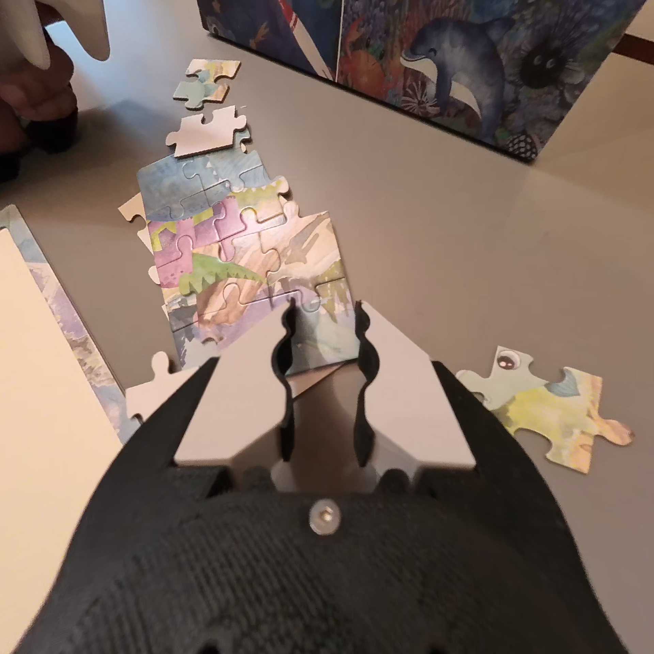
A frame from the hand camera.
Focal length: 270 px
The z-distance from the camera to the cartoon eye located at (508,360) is 13.9 cm.
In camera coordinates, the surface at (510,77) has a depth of 14.9 cm.
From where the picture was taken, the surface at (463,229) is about 16.3 cm away.
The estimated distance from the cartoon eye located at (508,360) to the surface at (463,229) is 7.9 cm.
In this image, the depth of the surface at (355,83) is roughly 19.9 cm.
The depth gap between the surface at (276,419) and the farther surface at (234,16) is 14.9 cm.
